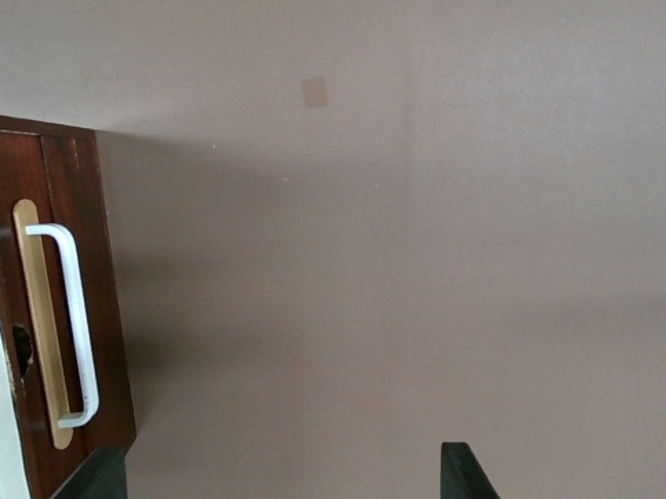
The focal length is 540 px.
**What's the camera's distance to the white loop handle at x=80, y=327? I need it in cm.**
Approx. 44.4 centimetres

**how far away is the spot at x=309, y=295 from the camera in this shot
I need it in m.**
Approx. 0.585 metres

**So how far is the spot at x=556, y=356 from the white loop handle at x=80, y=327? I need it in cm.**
Approx. 49.4 centimetres

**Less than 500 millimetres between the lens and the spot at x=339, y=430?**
No

